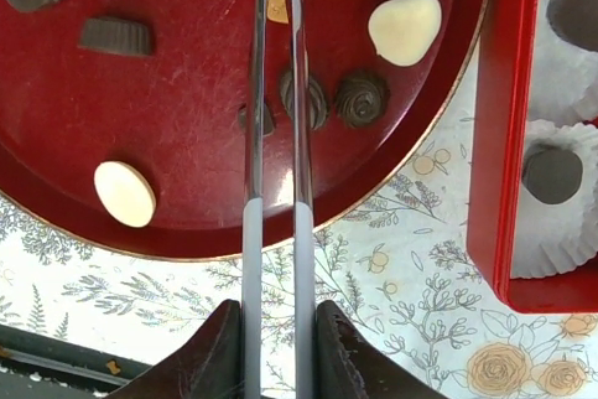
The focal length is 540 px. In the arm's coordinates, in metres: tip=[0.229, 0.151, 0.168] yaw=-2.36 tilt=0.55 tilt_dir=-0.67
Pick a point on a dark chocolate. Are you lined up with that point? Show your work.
Dark chocolate: pixel (587, 19)
Going straight down, the gripper lands at: (303, 180)
Offset right in the picture: about 0.134 m
Offset up in the picture: about 0.083 m
Picture right, in the arm's axes = (cos(yaw), sin(yaw)) = (cos(-2.36), sin(-2.36)) = (-0.710, -0.704)
Picture up, in the arm's axes = (-sin(yaw), cos(yaw)) = (0.704, -0.710)
Move = offset right * picture right + offset up * picture up = 0.134 * (-0.710, -0.704) + 0.083 * (0.704, -0.710) = (-0.037, -0.153) m
Goal = tip + move = (0.229, 0.151) + (-0.037, -0.153) = (0.192, -0.002) m
Length of the move = sqrt((-0.037)^2 + (-0.153)^2) = 0.157 m
Lined up (within 0.02 m)? 0.157 >= 0.02, so no
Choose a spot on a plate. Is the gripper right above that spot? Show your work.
Plate: pixel (45, 107)
Going straight down, the gripper lands at: (303, 180)
Offset right in the picture: about -0.143 m
Offset up in the picture: about 0.042 m
Picture right, in the arm's axes = (cos(yaw), sin(yaw)) = (cos(-2.36), sin(-2.36)) = (-0.710, -0.704)
Picture up, in the arm's axes = (-sin(yaw), cos(yaw)) = (0.704, -0.710)
Move = offset right * picture right + offset up * picture up = -0.143 * (-0.710, -0.704) + 0.042 * (0.704, -0.710) = (0.131, 0.071) m
Goal = tip + move = (0.229, 0.151) + (0.131, 0.071) = (0.360, 0.222) m
Length of the move = sqrt(0.131^2 + 0.071^2) = 0.149 m
Lined up (within 0.02 m)? 0.149 >= 0.02, so no
